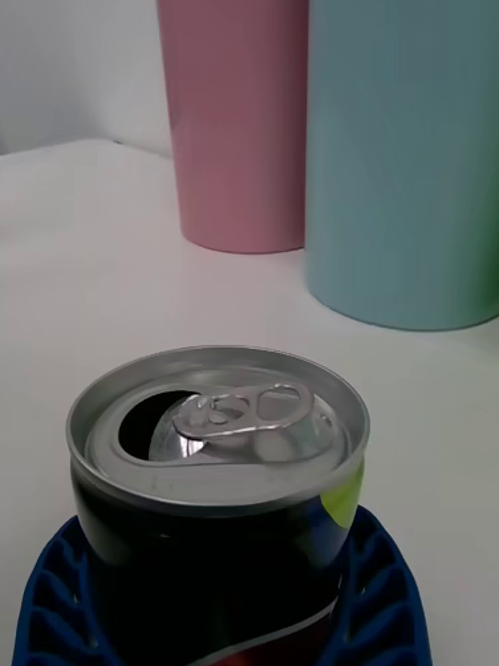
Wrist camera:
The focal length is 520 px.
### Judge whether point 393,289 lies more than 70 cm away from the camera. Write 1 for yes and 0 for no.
0

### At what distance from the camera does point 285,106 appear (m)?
~0.389 m

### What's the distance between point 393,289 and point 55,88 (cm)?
~84.2 cm

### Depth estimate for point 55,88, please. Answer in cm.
~91.9 cm

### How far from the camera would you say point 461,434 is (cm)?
~26.1 cm

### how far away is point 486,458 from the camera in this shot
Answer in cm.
~24.7 cm

